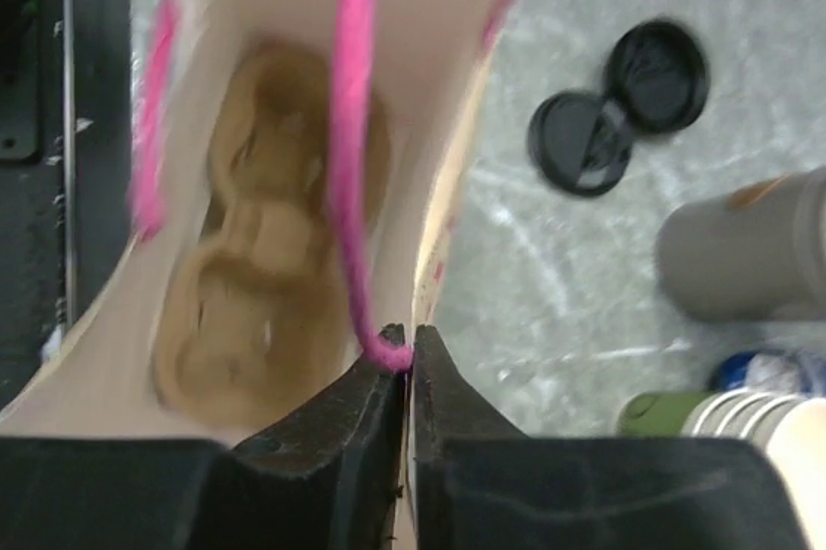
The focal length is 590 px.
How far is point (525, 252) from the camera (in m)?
0.459
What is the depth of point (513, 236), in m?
0.458
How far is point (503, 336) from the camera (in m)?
0.447
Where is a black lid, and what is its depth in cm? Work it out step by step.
Pixel: (655, 73)
Opposite edges: (625, 36), (696, 119)
Apparent size = sqrt((696 - 625)**2 + (119 - 36)**2) = 109 px
Real size ~ 9.1 cm
Distance = focal length * real size / apparent size = 590 * 9.1 / 109 = 49.3 cm
